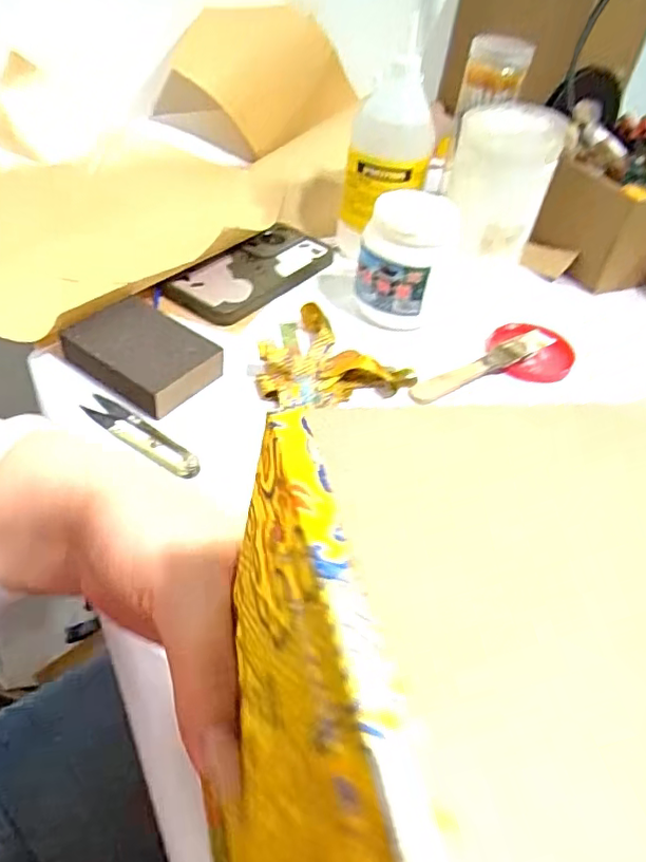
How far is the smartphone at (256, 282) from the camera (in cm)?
55.0
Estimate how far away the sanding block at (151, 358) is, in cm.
43.8
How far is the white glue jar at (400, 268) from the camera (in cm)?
49.8
